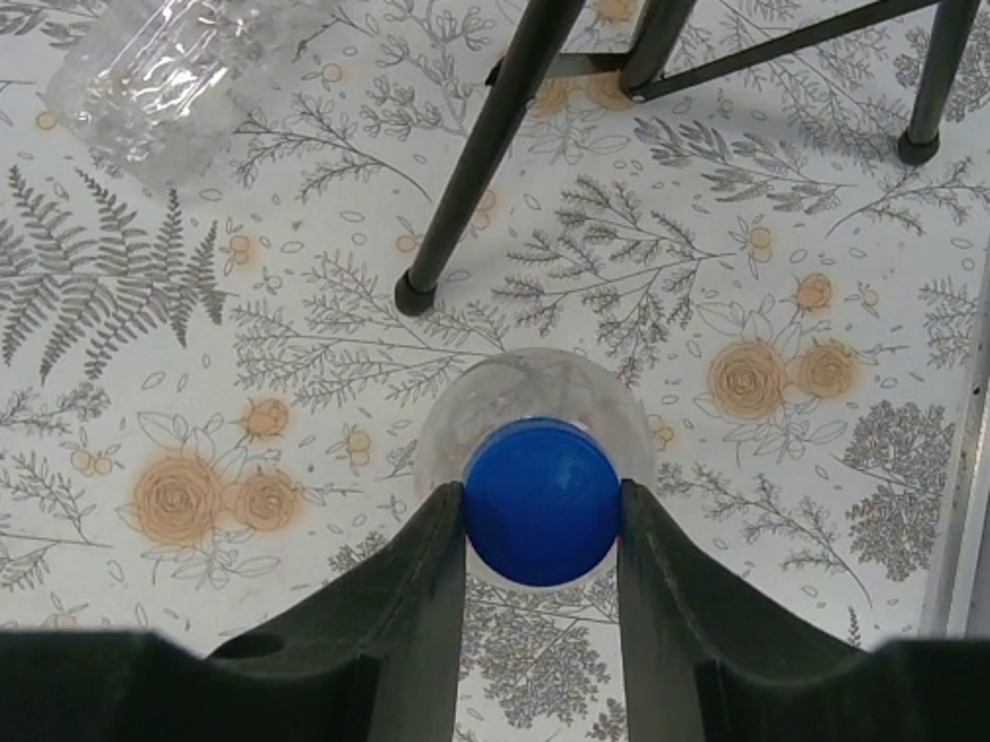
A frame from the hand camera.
- Give me the width of the blue cap, please. No need to be exact.
- 27 mm
- How much distance lies between the bottle near <541, 432> and the blue cap near <541, 481>, point to point? No need to be exact.
- 9 mm
- Compute the depth of the bottle near <541, 432> in camera coordinates. No need to be exact.
- 137 mm
